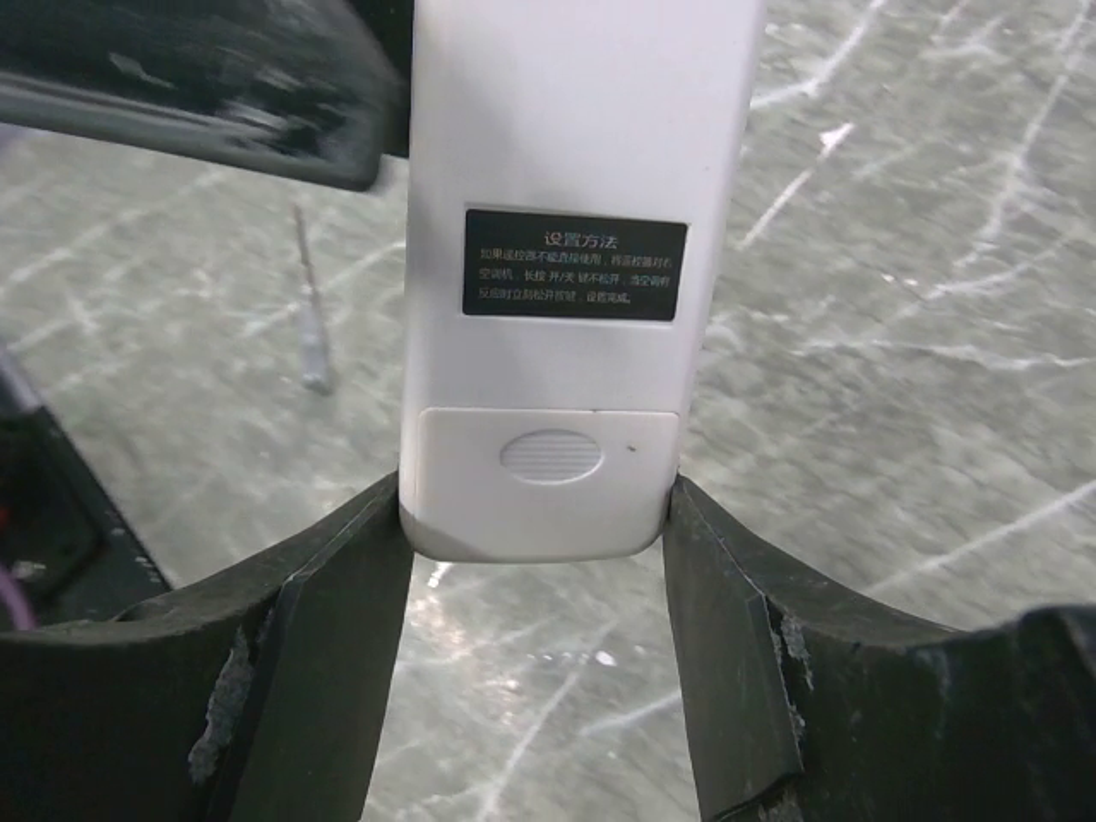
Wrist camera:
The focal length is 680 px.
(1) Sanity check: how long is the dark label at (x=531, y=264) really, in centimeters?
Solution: It comes to about 3.6 centimeters.
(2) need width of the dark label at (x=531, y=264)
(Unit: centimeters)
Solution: About 1.6 centimeters across.
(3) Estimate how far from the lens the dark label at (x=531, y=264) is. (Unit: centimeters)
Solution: It's about 10.8 centimeters away.
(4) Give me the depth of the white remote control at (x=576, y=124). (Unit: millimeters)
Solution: Its depth is about 101 millimeters.
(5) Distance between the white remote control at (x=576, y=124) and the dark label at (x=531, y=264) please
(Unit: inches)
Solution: Estimated: 0.9 inches.
